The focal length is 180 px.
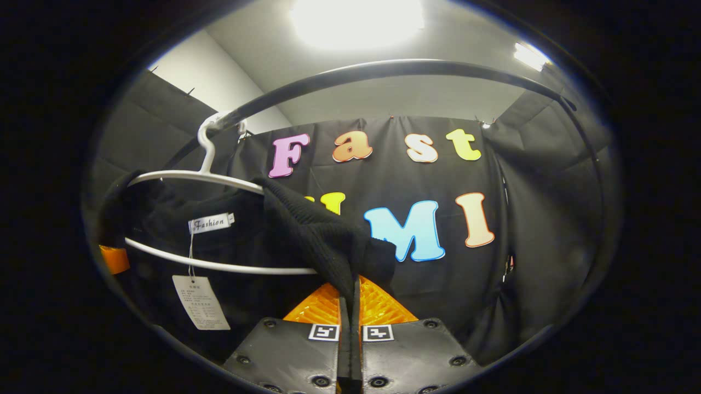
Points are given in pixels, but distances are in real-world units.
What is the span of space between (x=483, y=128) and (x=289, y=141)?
139.0cm

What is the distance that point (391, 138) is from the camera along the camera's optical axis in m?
0.975

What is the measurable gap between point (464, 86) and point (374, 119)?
200.0 cm

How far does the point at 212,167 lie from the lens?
821 mm

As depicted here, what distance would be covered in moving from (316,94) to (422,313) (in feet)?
9.522

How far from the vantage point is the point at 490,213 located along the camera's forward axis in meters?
0.660

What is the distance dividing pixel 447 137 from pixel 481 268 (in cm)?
86.9

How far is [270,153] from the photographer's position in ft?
3.408

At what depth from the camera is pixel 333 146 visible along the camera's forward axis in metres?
1.008

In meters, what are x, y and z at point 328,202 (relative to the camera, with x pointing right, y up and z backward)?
(-0.116, -0.008, -0.850)

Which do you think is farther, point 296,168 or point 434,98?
point 434,98

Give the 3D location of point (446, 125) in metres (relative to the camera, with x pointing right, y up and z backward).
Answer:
(0.646, 0.591, -0.974)

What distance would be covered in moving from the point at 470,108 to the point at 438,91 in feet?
2.288

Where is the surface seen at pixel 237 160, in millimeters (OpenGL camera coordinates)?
(-800, 323, -1003)

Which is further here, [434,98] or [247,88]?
[434,98]

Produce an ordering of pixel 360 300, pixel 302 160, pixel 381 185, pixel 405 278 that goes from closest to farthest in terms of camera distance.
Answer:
pixel 360 300, pixel 405 278, pixel 381 185, pixel 302 160

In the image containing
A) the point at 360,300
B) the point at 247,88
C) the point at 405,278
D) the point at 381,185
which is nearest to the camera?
the point at 360,300

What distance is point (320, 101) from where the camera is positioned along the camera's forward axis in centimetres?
223.0

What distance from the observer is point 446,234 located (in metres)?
0.676

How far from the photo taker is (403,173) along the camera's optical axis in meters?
0.849

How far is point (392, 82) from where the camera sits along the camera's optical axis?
1848 millimetres

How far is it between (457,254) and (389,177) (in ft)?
1.755

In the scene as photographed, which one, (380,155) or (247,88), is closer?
(380,155)
